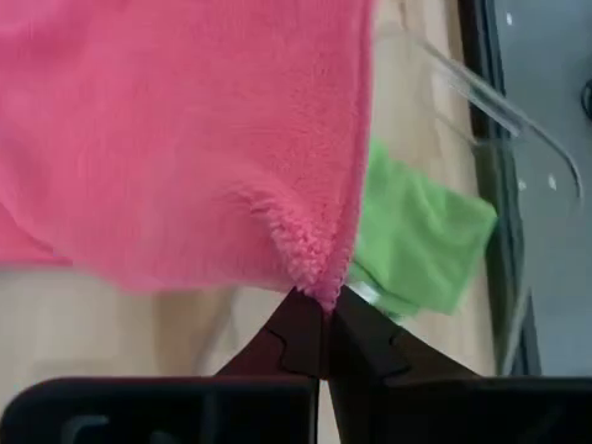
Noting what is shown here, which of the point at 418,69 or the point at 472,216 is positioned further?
the point at 418,69

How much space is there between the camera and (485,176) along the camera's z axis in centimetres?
36.9

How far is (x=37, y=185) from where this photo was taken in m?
0.203

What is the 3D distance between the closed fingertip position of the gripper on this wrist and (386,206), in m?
0.189

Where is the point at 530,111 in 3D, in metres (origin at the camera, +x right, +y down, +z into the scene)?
(0.923, -0.434, 1.595)

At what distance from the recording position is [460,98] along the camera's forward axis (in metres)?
0.379

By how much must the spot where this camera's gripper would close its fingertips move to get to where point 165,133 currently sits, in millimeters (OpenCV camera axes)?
(-71, -62, 85)

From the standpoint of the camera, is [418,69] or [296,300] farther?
[418,69]

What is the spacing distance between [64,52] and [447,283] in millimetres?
270

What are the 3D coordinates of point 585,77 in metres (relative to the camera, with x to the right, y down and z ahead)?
(1.243, -0.623, 1.749)

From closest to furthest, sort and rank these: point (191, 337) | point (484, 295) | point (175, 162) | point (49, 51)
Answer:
1. point (175, 162)
2. point (49, 51)
3. point (191, 337)
4. point (484, 295)

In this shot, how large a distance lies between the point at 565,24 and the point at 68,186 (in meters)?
2.201

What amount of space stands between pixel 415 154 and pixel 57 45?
271 mm

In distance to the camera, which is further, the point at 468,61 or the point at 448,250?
the point at 468,61

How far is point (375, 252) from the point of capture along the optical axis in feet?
0.898

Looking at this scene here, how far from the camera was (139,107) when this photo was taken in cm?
20.3

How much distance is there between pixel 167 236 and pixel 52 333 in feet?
0.378

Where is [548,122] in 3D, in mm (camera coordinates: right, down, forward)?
(1008, -397, 1624)

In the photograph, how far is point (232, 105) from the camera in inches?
7.20

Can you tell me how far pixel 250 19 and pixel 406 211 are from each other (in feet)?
0.550

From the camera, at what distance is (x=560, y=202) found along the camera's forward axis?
159.2cm

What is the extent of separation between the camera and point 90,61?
21.5 cm

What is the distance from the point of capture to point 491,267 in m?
0.354

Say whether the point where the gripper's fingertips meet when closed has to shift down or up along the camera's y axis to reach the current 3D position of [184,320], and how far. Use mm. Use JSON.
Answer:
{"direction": "down", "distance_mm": 44}

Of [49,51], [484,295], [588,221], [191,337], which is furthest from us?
[588,221]

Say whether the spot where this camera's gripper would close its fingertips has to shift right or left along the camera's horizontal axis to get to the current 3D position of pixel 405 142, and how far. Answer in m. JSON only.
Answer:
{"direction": "right", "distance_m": 0.085}

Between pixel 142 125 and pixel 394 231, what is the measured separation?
0.177 metres
